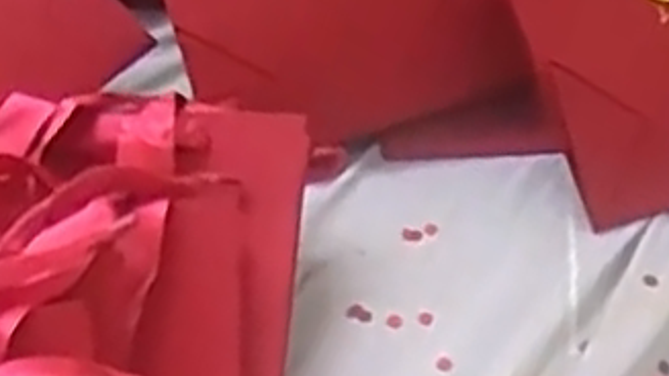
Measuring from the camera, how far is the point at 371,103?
0.536m

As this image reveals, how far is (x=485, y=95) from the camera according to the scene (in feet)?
1.766

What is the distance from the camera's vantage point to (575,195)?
1.650ft

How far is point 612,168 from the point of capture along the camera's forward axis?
1.602ft

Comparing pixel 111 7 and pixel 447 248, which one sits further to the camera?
pixel 111 7

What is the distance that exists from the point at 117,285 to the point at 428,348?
116 mm

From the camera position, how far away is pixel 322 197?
1.696 ft

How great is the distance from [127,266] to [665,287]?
19.3 centimetres

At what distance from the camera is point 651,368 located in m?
0.428

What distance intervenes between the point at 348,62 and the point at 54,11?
14.1 cm

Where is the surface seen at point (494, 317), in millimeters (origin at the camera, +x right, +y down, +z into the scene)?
(58, 47, 457)

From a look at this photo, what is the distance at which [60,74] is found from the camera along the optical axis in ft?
1.855

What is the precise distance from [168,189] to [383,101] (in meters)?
0.132

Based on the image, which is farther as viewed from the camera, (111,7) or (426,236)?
(111,7)

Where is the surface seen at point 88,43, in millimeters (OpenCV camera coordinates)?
(-112, -66, 570)

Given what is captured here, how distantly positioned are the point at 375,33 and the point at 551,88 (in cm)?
9.1

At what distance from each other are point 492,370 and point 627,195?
0.323 ft

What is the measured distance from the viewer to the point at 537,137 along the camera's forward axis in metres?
0.536

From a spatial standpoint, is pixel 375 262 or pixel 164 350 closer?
pixel 164 350

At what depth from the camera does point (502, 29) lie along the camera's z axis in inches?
21.23

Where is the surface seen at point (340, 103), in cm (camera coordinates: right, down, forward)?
(0.3, -3.6, 53.5)

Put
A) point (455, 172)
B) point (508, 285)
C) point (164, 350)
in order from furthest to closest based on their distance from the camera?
point (455, 172), point (508, 285), point (164, 350)

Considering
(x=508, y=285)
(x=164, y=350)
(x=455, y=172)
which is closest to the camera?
(x=164, y=350)
